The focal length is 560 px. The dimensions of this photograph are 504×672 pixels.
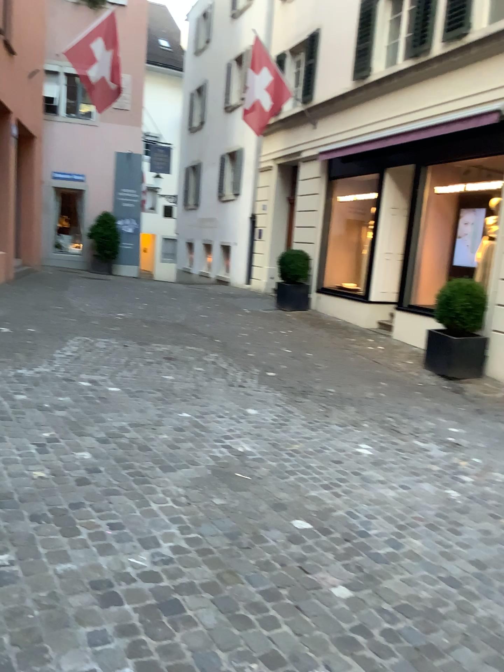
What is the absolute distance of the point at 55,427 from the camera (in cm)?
359

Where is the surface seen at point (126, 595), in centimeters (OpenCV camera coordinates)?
(-45, 97, 202)

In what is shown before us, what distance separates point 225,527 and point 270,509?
0.37 meters

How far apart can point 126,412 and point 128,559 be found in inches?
79.5

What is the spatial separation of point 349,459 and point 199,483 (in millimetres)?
1335

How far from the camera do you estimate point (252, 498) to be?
120 inches

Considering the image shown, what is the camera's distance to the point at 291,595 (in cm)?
222

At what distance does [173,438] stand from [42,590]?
1854 mm

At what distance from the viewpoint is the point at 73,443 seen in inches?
133

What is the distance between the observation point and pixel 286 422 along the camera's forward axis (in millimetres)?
4633

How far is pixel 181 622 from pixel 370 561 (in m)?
1.04

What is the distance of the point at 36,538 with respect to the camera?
7.50 ft

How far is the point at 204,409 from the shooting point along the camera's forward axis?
4.62 metres

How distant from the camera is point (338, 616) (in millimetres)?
2139

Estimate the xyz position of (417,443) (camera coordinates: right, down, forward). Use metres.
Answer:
(1.40, 0.97, 4.70)

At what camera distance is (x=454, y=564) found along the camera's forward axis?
8.98ft

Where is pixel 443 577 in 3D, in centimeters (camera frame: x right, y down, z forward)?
(89, 116, 259)
